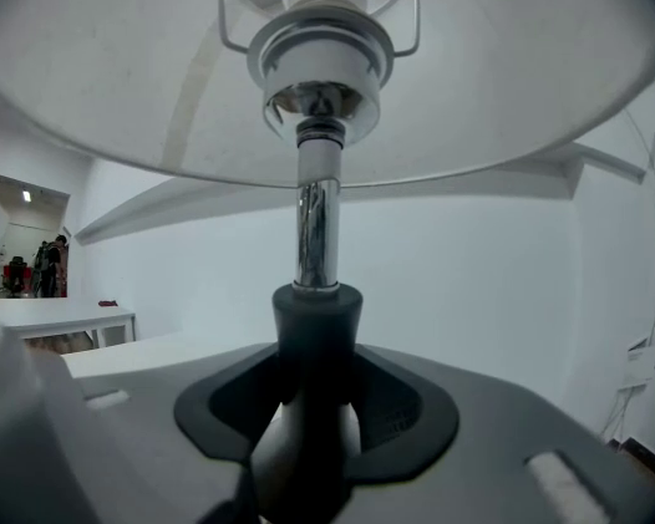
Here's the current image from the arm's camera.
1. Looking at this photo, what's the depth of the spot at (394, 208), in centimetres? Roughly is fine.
Around 54 centimeters
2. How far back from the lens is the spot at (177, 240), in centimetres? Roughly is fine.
Around 80 centimeters
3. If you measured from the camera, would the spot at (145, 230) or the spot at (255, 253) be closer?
The spot at (255, 253)
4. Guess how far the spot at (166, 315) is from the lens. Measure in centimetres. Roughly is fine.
Around 80 centimeters
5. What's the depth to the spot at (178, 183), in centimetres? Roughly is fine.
Around 67 centimeters
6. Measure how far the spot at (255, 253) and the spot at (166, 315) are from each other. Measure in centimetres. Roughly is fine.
Around 69 centimeters
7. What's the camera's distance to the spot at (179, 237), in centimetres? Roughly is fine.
Around 79 centimeters
